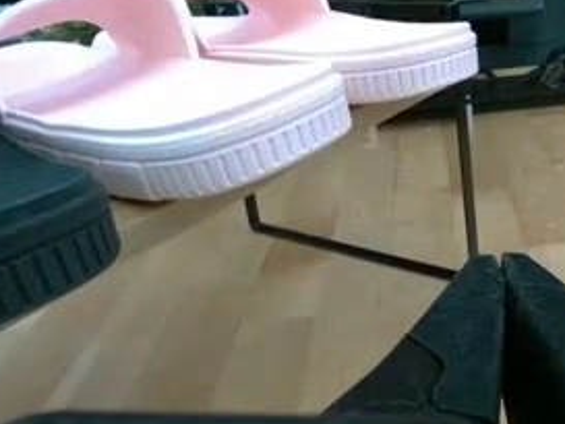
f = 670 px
### What's the distance from my viewpoint to the surface at (112,52)? Answer in millimeters.
334

### which is nearer, the surface at (77,389) or the surface at (448,135)
surface at (77,389)

### Quick one: depth of the surface at (503,154)? Answer in millimeters.
663

### How much depth separates the surface at (456,288) from the surface at (456,154)? Answer in millimeters.
596

### How far off is the surface at (357,274) from whoever took this picture? Answer in millimeters.
498

